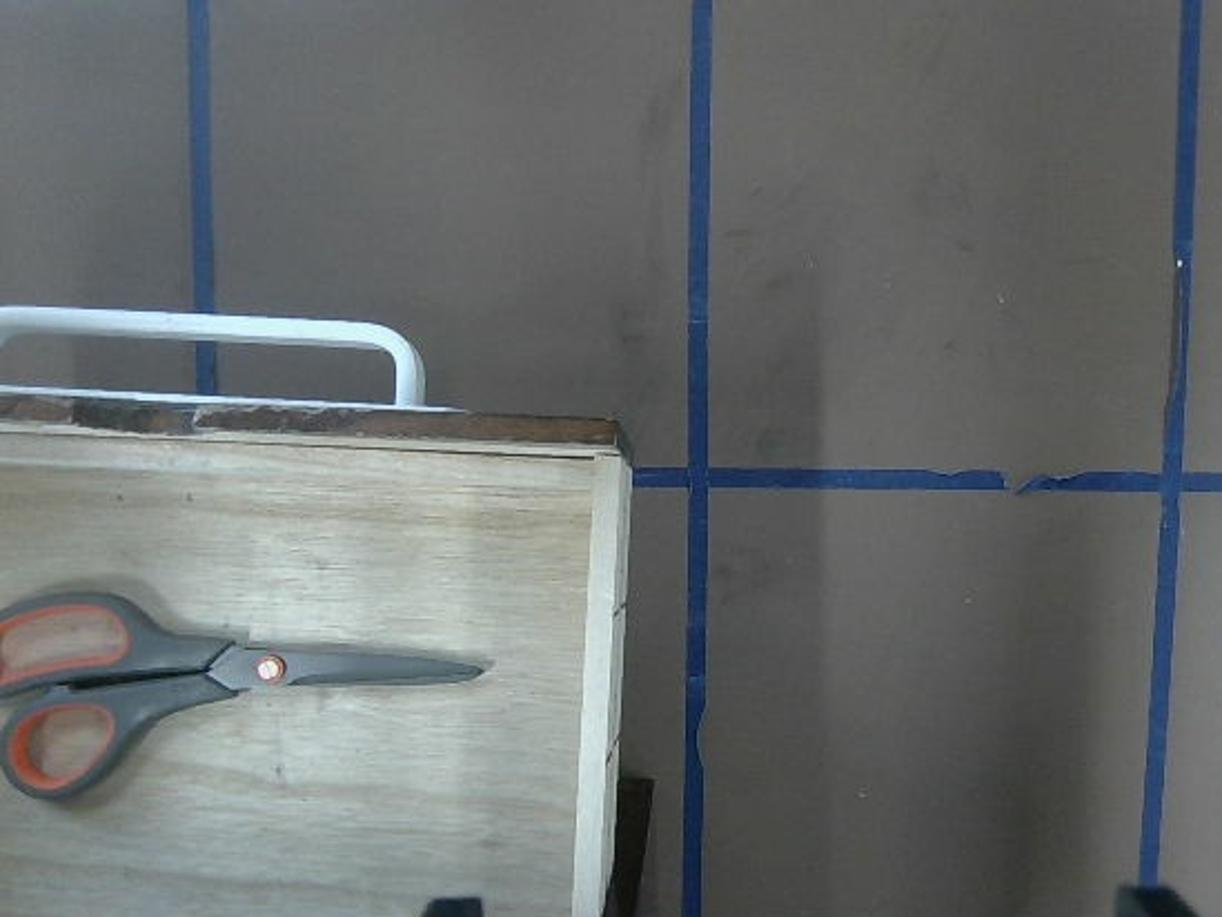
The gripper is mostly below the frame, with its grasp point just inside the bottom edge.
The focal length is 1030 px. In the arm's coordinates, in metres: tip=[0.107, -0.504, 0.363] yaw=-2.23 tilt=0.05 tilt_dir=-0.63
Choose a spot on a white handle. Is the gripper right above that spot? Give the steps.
White handle: at (16, 321)
Going straight down, the gripper lands at: (744, 618)
Gap right in the image ≈ -0.266 m
Gap up in the image ≈ 0.132 m
Image right, in the arm's axes = (cos(yaw), sin(yaw)) = (cos(-2.23), sin(-2.23)) = (-0.612, -0.790)
Image up, in the arm's axes = (-sin(yaw), cos(yaw)) = (0.790, -0.612)
Move = gap right * image right + gap up * image up = -0.266 * (-0.612, -0.790) + 0.132 * (0.790, -0.612) = (0.267, 0.129) m
New position = tip + move = (0.107, -0.504) + (0.267, 0.129) = (0.374, -0.375) m
Length of the move = sqrt(0.267^2 + 0.129^2) = 0.297 m
Lined up (within 0.02 m)? 0.297 >= 0.02, so no
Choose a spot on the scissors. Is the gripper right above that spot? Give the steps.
Scissors: at (112, 668)
Going straight down, the gripper lands at: (744, 618)
Gap right in the image ≈ -0.248 m
Gap up in the image ≈ 0.002 m
Image right, in the arm's axes = (cos(yaw), sin(yaw)) = (cos(-2.23), sin(-2.23)) = (-0.612, -0.790)
Image up, in the arm's axes = (-sin(yaw), cos(yaw)) = (0.790, -0.612)
Move = gap right * image right + gap up * image up = -0.248 * (-0.612, -0.790) + 0.002 * (0.790, -0.612) = (0.153, 0.195) m
New position = tip + move = (0.107, -0.504) + (0.153, 0.195) = (0.260, -0.309) m
Length of the move = sqrt(0.153^2 + 0.195^2) = 0.248 m
Lined up (within 0.02 m)? 0.248 >= 0.02, so no
